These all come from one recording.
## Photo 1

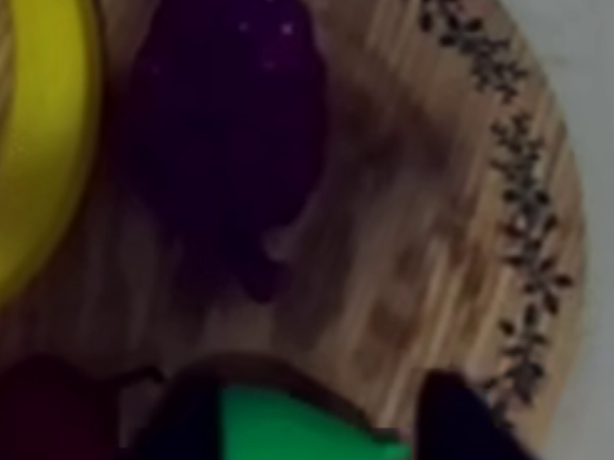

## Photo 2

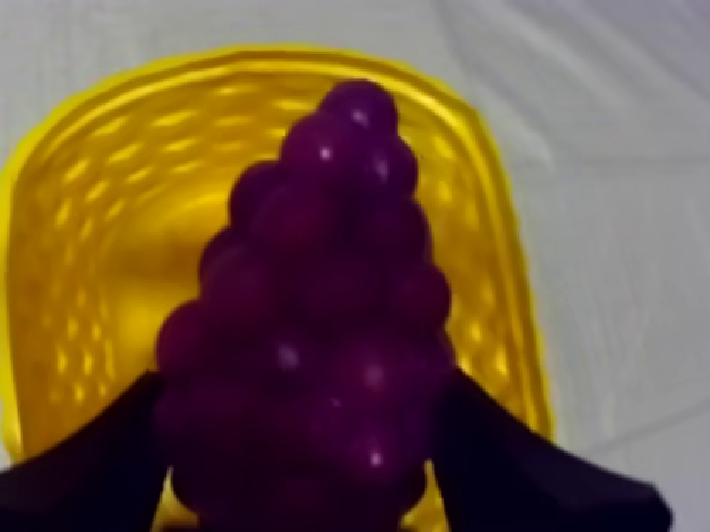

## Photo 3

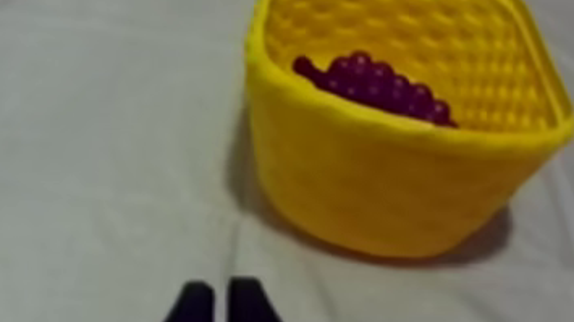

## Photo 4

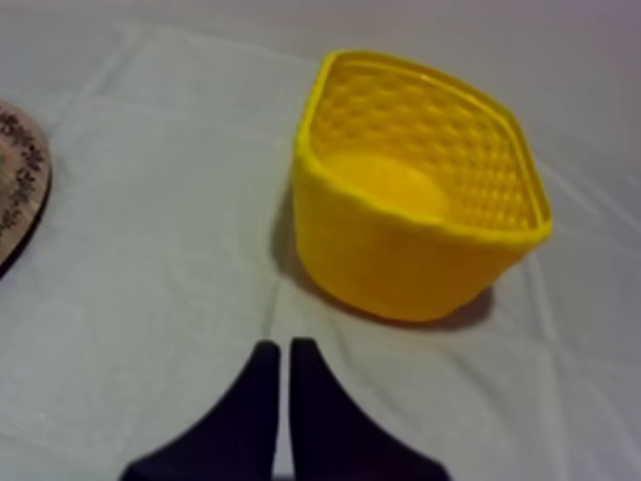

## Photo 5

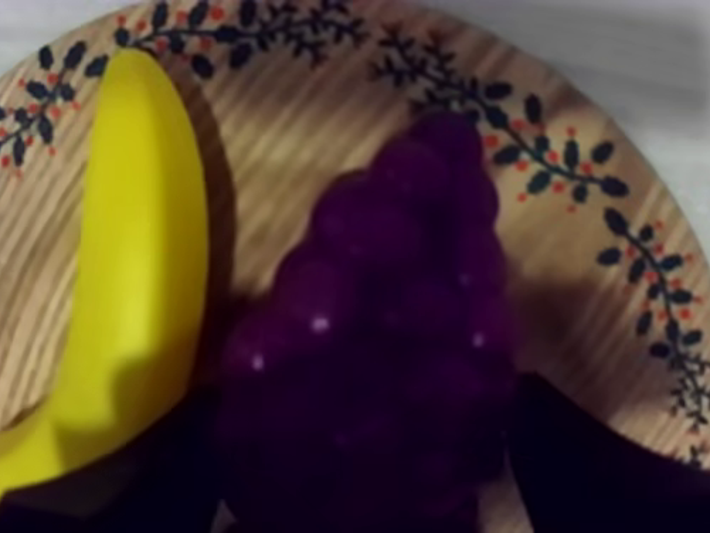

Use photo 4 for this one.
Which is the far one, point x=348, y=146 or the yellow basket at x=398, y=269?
Looks like point x=348, y=146.

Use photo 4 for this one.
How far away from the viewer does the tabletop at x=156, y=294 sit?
That's 31.8 cm.

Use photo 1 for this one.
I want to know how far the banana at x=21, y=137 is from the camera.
Approximately 29.1 cm.

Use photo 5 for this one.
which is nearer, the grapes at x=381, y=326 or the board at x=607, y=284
The nearer one is the grapes.

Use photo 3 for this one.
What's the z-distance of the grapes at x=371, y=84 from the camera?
Estimated at 38.6 cm.

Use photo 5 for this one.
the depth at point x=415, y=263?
10.3 cm.

